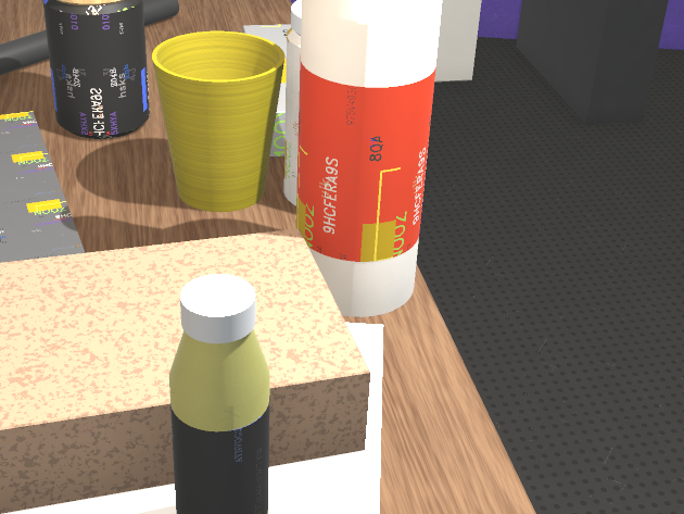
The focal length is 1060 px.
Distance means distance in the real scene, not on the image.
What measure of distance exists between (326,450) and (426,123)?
0.626 ft

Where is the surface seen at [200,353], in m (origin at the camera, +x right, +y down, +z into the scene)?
(-0.057, 0.039, 0.423)

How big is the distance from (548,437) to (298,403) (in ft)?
3.887

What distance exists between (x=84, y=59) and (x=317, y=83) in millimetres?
279

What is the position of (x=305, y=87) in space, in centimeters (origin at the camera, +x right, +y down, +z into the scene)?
(-2.0, -9.3, 58.3)

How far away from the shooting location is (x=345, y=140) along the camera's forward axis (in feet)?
1.900

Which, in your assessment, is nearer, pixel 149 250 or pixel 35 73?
pixel 149 250

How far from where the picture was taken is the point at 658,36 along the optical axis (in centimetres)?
248.2

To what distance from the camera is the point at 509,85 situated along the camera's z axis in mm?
2762

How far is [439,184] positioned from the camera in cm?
229.4

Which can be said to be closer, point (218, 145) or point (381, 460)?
point (381, 460)

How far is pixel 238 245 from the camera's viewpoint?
1.987 ft

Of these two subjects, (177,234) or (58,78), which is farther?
(58,78)

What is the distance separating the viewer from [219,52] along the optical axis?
0.749 metres

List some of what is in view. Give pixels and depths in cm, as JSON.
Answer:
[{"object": "cup", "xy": [219, 114], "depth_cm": 68.7}, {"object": "bottle", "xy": [219, 402], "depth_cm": 42.7}]

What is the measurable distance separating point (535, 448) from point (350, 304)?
1045 mm

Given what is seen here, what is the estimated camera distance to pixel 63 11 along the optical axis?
76.6 centimetres

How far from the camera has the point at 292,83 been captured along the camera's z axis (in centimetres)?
69.5
